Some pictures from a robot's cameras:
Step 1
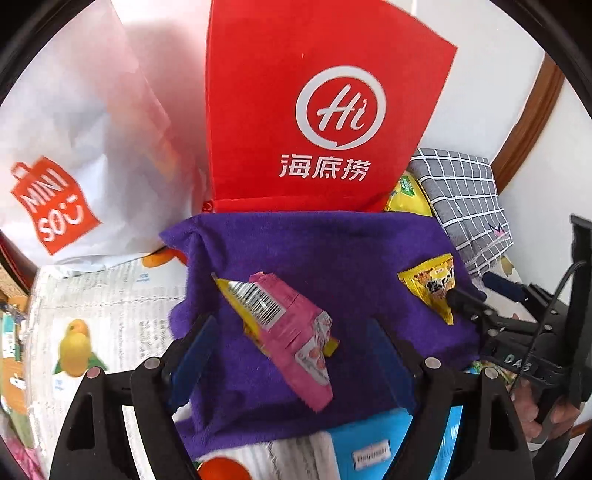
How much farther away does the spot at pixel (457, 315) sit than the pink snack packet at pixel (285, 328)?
Compared with the pink snack packet at pixel (285, 328), the spot at pixel (457, 315) is farther from the lens by 0.10 metres.

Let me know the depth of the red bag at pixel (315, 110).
The red bag at pixel (315, 110) appears at a camera distance of 0.16 metres.

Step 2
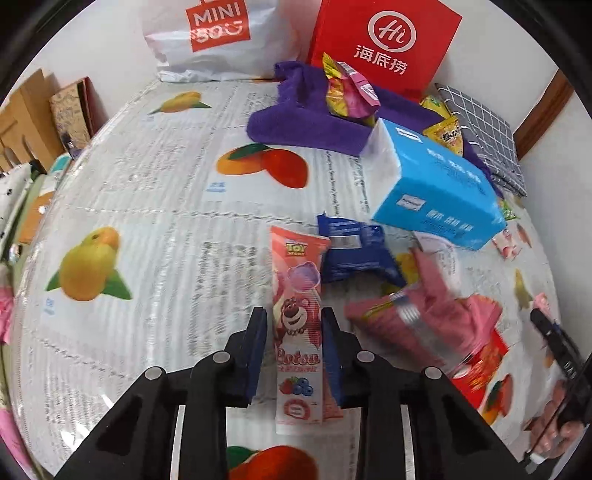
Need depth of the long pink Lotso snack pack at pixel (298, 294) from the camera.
The long pink Lotso snack pack at pixel (298, 294) lies at roughly 0.11 metres from the camera.

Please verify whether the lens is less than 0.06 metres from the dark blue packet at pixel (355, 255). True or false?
False

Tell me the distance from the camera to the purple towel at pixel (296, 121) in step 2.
From where the picture was taken, the purple towel at pixel (296, 121) in step 2 is about 0.18 metres away.

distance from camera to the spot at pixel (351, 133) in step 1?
The spot at pixel (351, 133) in step 1 sits 0.18 metres from the camera.

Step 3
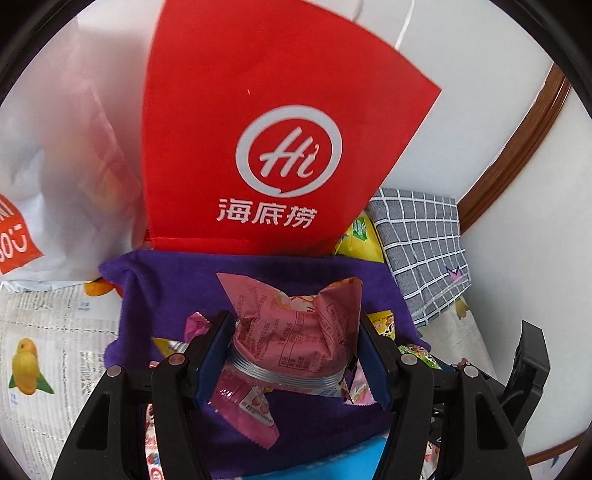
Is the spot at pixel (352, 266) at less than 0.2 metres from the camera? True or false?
False

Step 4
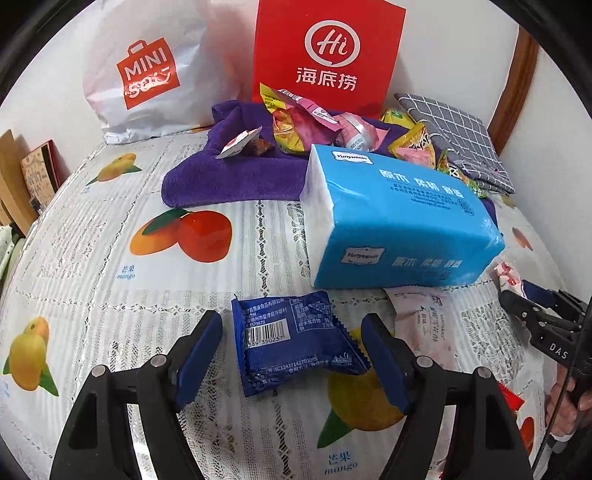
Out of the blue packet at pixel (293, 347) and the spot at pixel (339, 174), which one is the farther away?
Depth comparison of the blue packet at pixel (293, 347) and the spot at pixel (339, 174): the farther is the spot at pixel (339, 174).

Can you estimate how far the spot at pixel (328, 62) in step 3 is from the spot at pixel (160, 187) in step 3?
The spot at pixel (160, 187) in step 3 and the spot at pixel (328, 62) in step 3 sit about 0.15 metres from each other.

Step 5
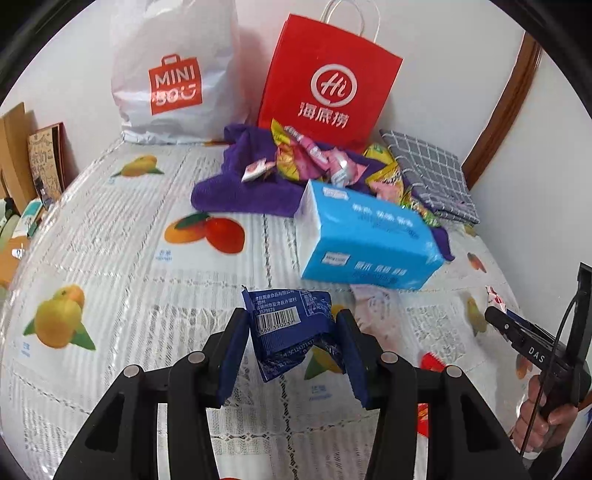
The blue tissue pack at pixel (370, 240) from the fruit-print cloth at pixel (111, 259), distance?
The real-world distance between the blue tissue pack at pixel (370, 240) and the fruit-print cloth at pixel (111, 259) is approximately 0.23 metres.

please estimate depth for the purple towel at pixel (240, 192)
From the look of it, the purple towel at pixel (240, 192) is 0.23 metres from the camera.

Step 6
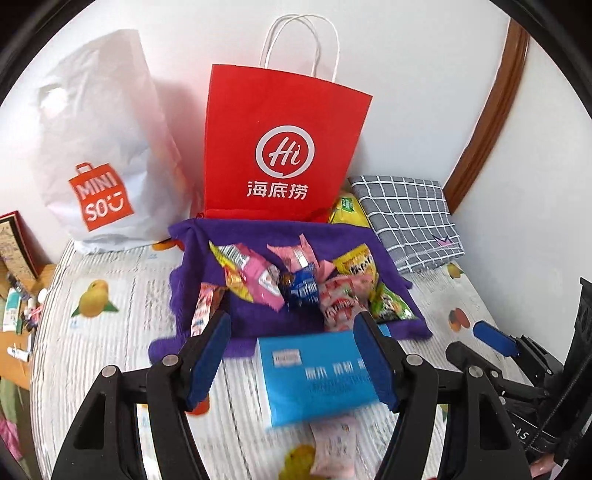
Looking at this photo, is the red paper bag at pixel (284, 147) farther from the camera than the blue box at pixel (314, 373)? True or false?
True

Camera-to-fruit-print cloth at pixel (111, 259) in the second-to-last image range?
The fruit-print cloth at pixel (111, 259) in the second-to-last image has a depth from the camera of 0.16 metres.

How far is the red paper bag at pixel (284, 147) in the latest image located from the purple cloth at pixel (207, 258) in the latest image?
Between the red paper bag at pixel (284, 147) in the latest image and the purple cloth at pixel (207, 258) in the latest image, the distance is 0.19 metres.

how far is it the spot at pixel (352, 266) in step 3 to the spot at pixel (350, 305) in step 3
The estimated distance from the spot at pixel (350, 305) in step 3 to the spot at pixel (352, 266) in step 3 is 0.20 metres.

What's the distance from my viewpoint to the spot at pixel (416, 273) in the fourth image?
The camera sees the spot at pixel (416, 273) in the fourth image at a depth of 0.13 metres.

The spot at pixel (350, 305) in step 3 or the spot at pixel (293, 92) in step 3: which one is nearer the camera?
From the camera's viewpoint, the closer of the spot at pixel (350, 305) in step 3 and the spot at pixel (293, 92) in step 3 is the spot at pixel (350, 305) in step 3.

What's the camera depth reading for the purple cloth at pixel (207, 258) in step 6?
From where the picture was taken, the purple cloth at pixel (207, 258) in step 6 is about 0.32 metres away.

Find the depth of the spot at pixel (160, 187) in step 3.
The depth of the spot at pixel (160, 187) in step 3 is 0.15 metres.

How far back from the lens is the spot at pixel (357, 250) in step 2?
The scene depth at the spot at pixel (357, 250) in step 2 is 0.14 metres.

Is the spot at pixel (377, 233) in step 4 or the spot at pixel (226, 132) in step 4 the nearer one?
The spot at pixel (377, 233) in step 4 and the spot at pixel (226, 132) in step 4 differ in depth, and the closer of them is the spot at pixel (377, 233) in step 4.

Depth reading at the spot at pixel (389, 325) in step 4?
From the look of it, the spot at pixel (389, 325) in step 4 is 0.13 metres from the camera.

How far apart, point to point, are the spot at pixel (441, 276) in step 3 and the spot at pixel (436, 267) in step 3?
The Euclidean distance from the spot at pixel (441, 276) in step 3 to the spot at pixel (436, 267) in step 3 measures 0.02 metres.

